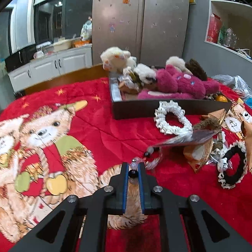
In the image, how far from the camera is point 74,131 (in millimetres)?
190

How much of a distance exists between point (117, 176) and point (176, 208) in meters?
0.058

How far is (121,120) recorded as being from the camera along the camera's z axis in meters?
0.211

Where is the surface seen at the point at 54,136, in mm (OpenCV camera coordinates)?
(-125, 16, 180)

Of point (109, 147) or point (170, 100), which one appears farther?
point (170, 100)

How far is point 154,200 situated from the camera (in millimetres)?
68

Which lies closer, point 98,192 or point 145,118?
point 98,192

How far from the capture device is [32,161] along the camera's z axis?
0.140 m

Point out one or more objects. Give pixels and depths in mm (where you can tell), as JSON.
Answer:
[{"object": "red bear-print blanket", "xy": [96, 124], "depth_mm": 203}, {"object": "black scrunchie", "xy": [231, 166], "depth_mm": 135}, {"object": "bead bracelet", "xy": [148, 155]}]

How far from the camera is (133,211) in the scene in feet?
0.347

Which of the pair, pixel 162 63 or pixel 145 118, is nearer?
pixel 145 118

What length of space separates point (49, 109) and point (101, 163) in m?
0.190

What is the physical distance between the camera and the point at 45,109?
0.773ft

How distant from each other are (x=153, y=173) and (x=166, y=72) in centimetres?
17.8

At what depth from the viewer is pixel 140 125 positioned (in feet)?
0.658

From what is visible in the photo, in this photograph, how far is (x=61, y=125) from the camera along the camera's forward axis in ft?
0.656

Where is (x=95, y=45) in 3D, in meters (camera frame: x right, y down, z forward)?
(-0.274, -0.707, 0.851)

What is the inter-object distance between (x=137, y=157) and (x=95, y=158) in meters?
0.057
